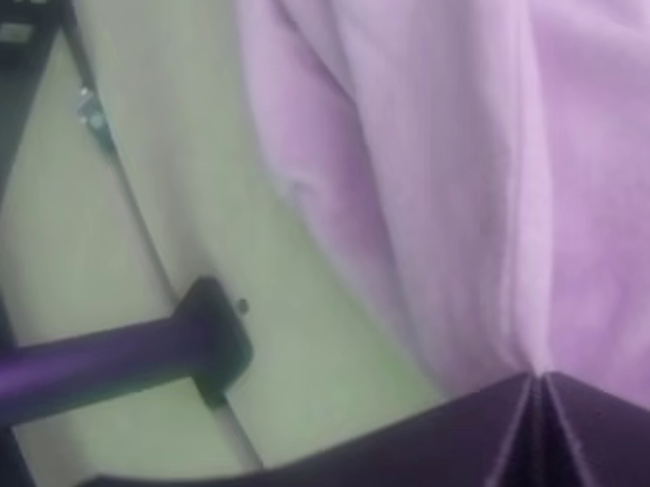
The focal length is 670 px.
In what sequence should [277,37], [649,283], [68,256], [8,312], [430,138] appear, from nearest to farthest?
[649,283]
[430,138]
[277,37]
[68,256]
[8,312]

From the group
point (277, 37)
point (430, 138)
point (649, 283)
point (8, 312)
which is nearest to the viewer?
point (649, 283)

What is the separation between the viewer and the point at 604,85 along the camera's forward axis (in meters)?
0.13

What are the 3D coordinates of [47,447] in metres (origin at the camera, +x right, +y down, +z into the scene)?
(-0.262, 0.177, 0.546)

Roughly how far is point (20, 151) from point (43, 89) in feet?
0.23

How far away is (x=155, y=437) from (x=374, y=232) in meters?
0.25

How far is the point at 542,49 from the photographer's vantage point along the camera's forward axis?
0.14 metres

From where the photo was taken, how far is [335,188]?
0.645 ft

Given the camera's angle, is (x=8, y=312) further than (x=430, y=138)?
Yes

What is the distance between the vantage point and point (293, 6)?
0.657 ft

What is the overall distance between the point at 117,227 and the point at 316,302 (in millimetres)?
167

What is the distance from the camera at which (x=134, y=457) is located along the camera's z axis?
40.2cm

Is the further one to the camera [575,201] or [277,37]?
[277,37]

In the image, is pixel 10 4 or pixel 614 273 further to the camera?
pixel 10 4

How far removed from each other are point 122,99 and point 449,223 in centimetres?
26.5

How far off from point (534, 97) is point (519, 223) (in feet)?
0.09

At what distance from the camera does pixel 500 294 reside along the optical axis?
0.425 ft

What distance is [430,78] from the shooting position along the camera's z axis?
0.515ft

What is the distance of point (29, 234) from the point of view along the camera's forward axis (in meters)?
0.49

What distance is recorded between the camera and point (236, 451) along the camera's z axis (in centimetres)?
31.3

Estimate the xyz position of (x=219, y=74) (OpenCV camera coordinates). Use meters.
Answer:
(-0.050, -0.073, 0.289)

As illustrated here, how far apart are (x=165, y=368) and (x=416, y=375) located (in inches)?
4.55

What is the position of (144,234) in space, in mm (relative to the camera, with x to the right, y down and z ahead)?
(-99, -4, 349)
